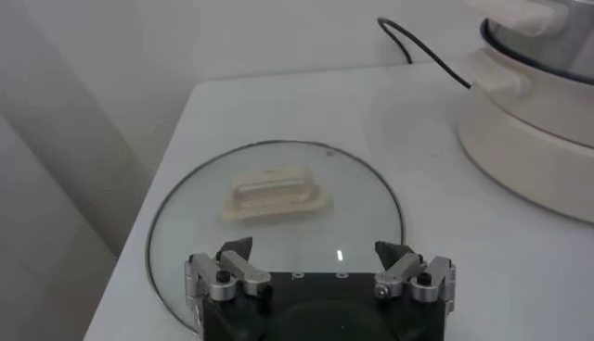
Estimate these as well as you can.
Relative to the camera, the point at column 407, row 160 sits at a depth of 16.3 inches.
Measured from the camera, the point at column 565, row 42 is 10.5 inches away.
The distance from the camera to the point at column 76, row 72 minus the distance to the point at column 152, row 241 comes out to 10.4 inches.
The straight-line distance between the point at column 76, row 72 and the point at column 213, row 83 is 10.3 inches.
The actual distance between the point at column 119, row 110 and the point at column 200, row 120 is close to 10.2 inches.
